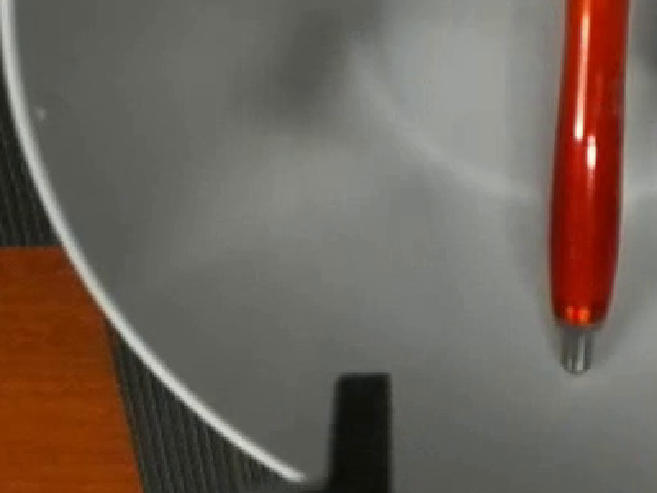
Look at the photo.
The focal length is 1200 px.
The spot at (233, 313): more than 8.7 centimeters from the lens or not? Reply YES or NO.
YES
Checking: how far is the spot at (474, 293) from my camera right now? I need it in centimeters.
Roughly 23.7 centimeters
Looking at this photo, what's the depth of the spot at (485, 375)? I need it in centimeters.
Roughly 22.8 centimeters
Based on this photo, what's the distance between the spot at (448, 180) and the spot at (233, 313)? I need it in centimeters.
Roughly 5.8 centimeters
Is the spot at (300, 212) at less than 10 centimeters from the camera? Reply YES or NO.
NO
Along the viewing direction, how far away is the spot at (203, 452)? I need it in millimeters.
Roughly 1206 millimeters
